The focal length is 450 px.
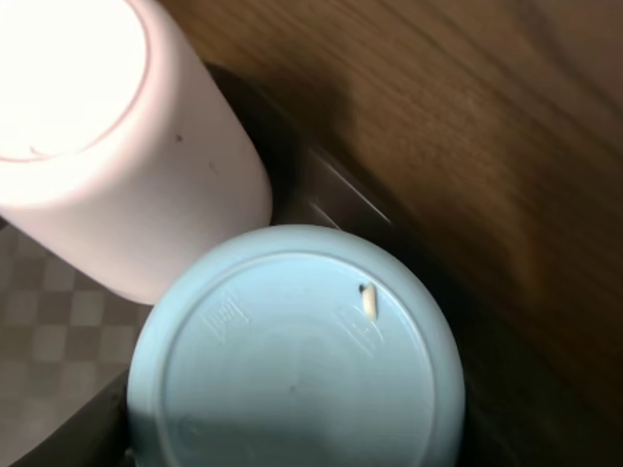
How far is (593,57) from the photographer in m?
0.189

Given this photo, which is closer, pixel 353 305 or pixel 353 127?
pixel 353 305

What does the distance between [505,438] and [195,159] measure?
83 millimetres

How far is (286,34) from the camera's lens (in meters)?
0.196

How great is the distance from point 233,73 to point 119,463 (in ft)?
0.515

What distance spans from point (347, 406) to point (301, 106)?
137 millimetres

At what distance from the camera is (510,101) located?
184 mm

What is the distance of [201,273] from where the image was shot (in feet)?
0.269

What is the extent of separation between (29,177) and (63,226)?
0.043 ft

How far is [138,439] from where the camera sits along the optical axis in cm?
7.4

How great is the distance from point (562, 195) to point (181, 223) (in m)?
0.142

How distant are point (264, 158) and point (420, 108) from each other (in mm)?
67

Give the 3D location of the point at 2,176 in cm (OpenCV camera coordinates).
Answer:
(-6.2, -1.1, 8.9)

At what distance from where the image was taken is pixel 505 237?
0.553 feet

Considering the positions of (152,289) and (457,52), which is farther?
(457,52)

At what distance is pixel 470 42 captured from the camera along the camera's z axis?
0.193m

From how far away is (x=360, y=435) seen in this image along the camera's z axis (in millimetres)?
75

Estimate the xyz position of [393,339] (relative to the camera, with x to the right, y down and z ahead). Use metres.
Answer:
(0.014, 0.019, 0.079)

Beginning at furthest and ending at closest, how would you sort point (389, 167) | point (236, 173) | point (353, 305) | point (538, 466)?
point (389, 167) → point (236, 173) → point (353, 305) → point (538, 466)

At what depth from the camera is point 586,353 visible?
15.6cm

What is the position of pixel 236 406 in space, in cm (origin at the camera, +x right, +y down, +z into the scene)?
(-1.3, 3.0, 7.7)

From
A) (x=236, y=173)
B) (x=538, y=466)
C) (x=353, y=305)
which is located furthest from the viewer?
(x=236, y=173)

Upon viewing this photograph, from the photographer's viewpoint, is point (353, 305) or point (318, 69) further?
point (318, 69)
